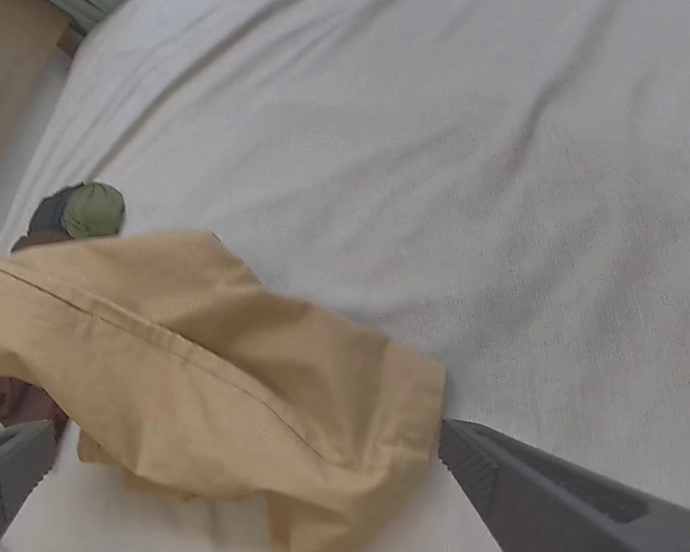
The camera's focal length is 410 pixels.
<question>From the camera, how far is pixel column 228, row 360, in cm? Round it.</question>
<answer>Roughly 29 centimeters from the viewpoint.</answer>
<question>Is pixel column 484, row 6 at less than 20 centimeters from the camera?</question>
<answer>no</answer>
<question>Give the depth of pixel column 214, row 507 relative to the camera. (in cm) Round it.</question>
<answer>Somewhere near 33 centimeters.</answer>
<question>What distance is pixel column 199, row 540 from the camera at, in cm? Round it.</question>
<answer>I'd say 32 centimeters.</answer>
